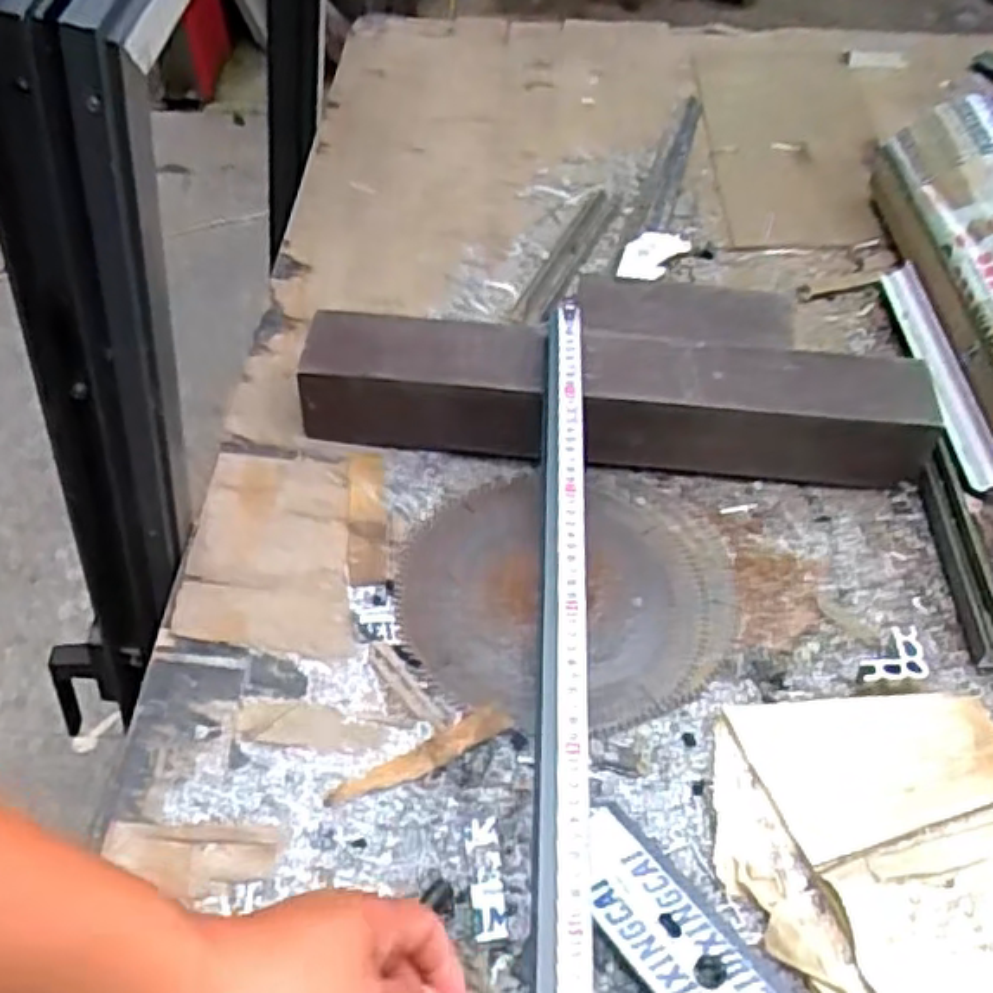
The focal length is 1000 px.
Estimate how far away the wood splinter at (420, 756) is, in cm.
69.5
